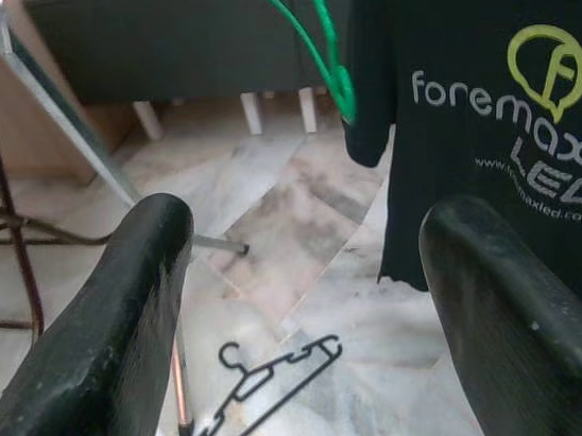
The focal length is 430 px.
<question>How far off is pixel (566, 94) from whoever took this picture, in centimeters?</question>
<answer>32.2 centimeters.</answer>
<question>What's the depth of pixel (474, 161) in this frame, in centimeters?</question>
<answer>45.2 centimeters.</answer>
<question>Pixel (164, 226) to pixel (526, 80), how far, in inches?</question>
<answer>14.0 inches.</answer>
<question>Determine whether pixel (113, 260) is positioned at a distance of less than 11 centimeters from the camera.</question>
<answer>Yep.</answer>
